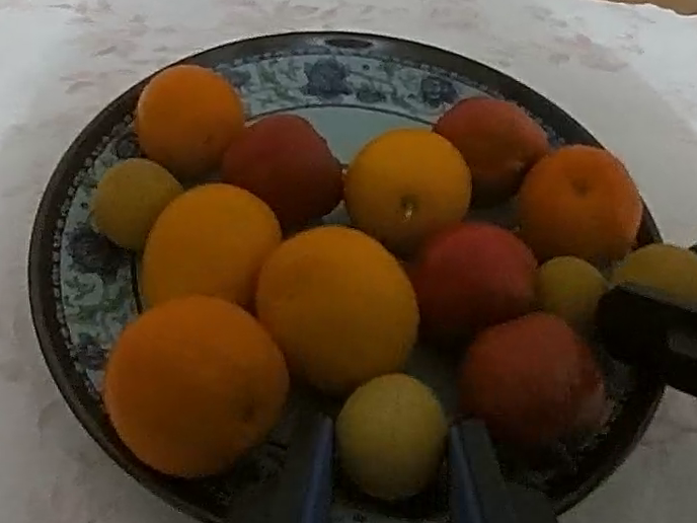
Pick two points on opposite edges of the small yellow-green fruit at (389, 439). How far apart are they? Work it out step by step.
True size ≈ 2.4 cm
Edge pixels: (359, 488), (424, 385)
Size in pixels = √((424 − 359)² + (488 − 385)²) = 122 px
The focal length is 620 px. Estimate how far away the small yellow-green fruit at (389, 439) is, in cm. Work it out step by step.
Distance = focal length × true size ÷ size in pixels = 620 × 2.4 ÷ 122 = 12.2 cm
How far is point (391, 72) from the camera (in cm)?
21.5
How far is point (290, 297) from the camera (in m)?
0.12
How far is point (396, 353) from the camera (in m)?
0.13
